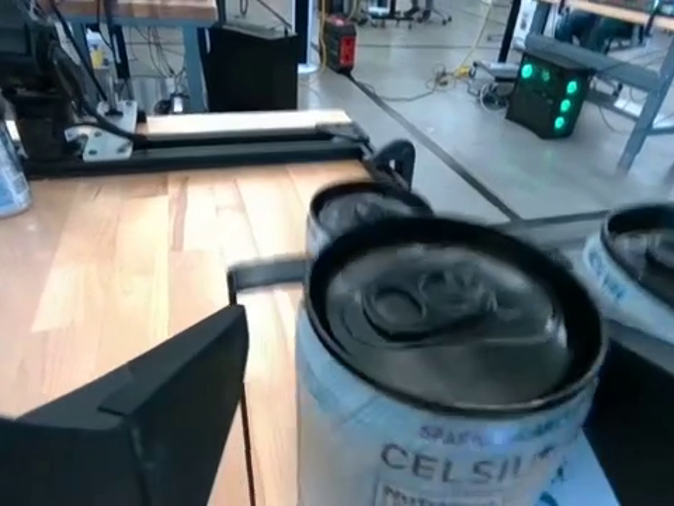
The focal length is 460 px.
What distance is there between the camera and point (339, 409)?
7.7 cm

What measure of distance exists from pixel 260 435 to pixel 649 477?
237 millimetres

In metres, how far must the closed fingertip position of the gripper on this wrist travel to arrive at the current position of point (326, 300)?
0.028

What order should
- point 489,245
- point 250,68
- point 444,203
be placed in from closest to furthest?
point 489,245
point 444,203
point 250,68

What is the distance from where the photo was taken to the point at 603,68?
2683mm

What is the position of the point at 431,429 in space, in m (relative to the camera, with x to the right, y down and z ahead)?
(0.014, 0.027, 0.069)

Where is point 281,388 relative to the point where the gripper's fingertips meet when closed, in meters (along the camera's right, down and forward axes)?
(-0.050, 0.072, 0.196)

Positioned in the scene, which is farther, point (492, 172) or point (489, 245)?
point (492, 172)

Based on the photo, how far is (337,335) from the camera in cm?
8.1

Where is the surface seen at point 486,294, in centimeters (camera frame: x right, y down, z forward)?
(2.9, 0.8, 8.7)

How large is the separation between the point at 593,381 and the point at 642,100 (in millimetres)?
3765

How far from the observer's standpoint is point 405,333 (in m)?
0.079

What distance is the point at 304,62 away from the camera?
3606 millimetres

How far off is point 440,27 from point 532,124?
8.541ft

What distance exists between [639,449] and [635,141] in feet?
10.325

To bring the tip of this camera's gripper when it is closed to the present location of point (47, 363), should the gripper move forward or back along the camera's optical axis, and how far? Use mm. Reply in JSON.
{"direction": "forward", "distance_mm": 202}

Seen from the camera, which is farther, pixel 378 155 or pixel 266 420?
pixel 378 155

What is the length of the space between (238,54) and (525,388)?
2528 mm

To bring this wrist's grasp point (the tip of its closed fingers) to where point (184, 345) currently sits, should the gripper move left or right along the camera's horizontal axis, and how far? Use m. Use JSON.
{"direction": "left", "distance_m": 0.041}

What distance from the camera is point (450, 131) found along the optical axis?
2.963m

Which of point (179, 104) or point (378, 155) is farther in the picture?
point (179, 104)

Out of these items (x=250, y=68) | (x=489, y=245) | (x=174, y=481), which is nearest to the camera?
(x=174, y=481)

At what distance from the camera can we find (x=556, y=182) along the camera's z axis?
2474 mm

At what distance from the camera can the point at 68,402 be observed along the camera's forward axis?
0.210 ft

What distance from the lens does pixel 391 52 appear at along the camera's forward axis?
433.3 cm

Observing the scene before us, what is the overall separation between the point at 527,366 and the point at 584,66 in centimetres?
323.1

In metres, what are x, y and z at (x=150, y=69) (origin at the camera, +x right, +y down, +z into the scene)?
(-1.173, -1.158, 2.895)
